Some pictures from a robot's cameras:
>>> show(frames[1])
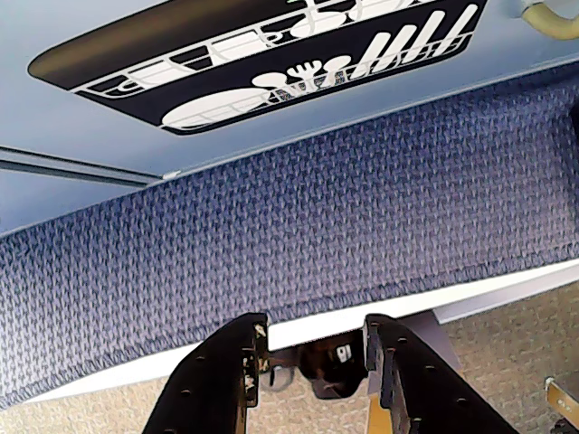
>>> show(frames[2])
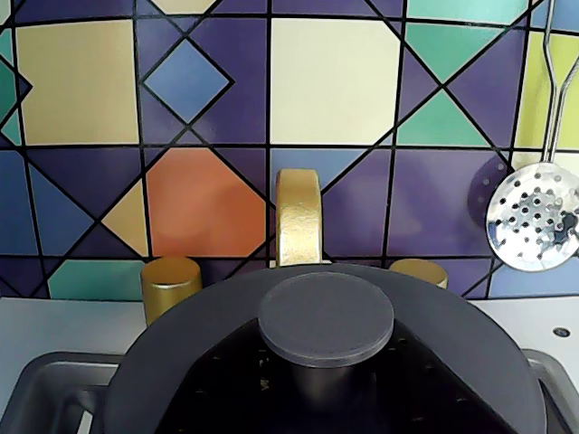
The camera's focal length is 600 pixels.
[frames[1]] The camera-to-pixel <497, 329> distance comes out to 46 inches.
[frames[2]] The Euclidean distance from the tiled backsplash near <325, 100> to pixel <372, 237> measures 3 inches.
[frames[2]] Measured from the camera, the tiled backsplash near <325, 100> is 10 inches away.
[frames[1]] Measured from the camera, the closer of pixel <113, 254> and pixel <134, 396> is pixel <113, 254>.
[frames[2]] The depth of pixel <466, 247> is 11 inches.
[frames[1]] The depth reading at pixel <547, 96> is 11 inches.
